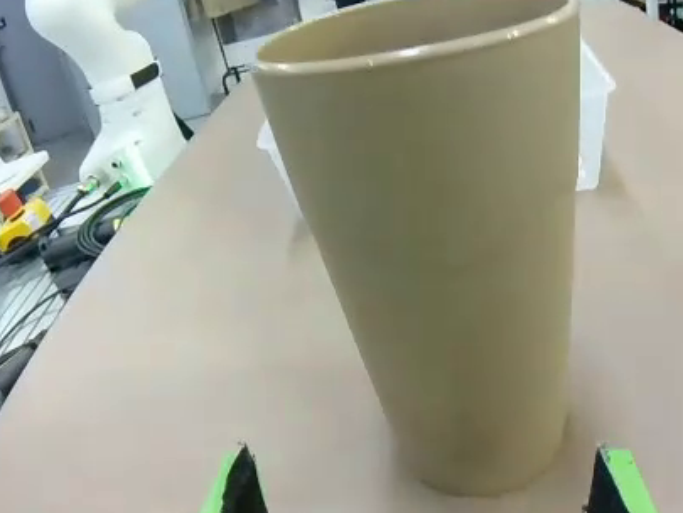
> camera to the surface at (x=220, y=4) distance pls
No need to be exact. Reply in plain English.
The camera depth at the surface at (x=220, y=4) is 3739 millimeters.
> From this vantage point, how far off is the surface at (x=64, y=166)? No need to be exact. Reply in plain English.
From the look of it, the surface at (x=64, y=166) is 4152 millimeters from the camera.
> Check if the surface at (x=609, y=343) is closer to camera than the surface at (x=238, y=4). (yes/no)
yes
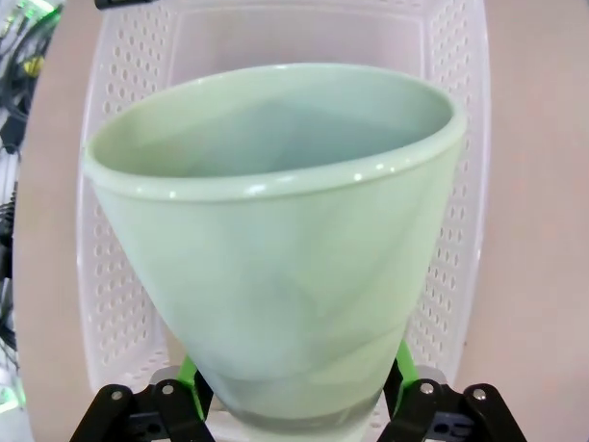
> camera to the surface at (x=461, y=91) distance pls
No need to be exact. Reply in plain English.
The camera depth at the surface at (x=461, y=91) is 168 millimeters.
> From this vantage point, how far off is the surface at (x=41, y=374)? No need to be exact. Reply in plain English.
From the look of it, the surface at (x=41, y=374) is 260 millimeters from the camera.
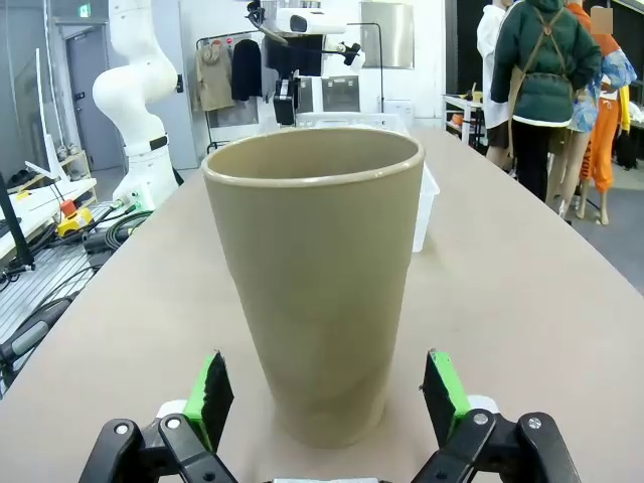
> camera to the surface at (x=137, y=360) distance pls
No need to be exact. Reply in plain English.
The camera depth at the surface at (x=137, y=360) is 257 millimeters.
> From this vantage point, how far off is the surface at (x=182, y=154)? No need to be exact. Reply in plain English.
From the look of it, the surface at (x=182, y=154) is 3800 millimeters from the camera.
